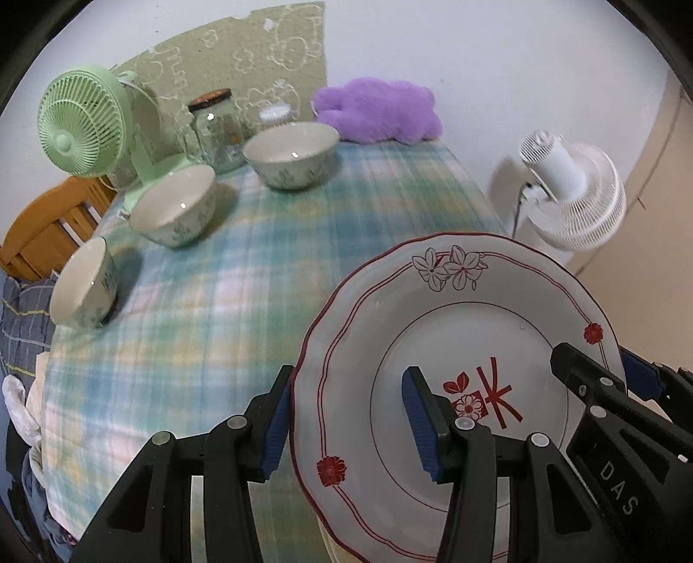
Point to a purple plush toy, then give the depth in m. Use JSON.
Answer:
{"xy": [377, 110], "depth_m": 0.357}

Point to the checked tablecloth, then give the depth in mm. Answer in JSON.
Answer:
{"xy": [208, 312], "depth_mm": 247}

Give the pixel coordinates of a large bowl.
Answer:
(290, 156)

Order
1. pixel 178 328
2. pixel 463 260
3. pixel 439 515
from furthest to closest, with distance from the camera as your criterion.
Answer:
pixel 178 328
pixel 463 260
pixel 439 515

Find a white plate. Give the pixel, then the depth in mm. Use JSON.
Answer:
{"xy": [476, 312], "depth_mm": 138}

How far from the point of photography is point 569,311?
11.6cm

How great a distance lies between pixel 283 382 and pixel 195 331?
186 mm

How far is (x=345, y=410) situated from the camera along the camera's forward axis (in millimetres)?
108

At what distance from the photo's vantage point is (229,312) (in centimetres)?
24.7

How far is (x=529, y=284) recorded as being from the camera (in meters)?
0.129

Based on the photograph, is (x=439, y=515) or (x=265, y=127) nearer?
(x=439, y=515)

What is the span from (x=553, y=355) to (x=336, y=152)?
1.369 ft

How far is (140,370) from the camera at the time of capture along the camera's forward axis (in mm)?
212

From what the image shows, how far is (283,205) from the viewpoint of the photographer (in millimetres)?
325

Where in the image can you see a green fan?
(82, 126)

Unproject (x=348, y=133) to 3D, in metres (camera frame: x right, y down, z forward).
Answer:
(-0.001, -0.286, 0.388)

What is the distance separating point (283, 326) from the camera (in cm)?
23.9

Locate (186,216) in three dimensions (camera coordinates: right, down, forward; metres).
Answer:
(-0.173, -0.091, 0.234)

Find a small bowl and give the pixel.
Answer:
(82, 284)

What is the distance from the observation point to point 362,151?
39.5 cm

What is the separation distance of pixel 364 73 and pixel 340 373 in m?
0.520

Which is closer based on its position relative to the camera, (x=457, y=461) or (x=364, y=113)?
(x=457, y=461)

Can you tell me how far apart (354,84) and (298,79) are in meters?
0.109
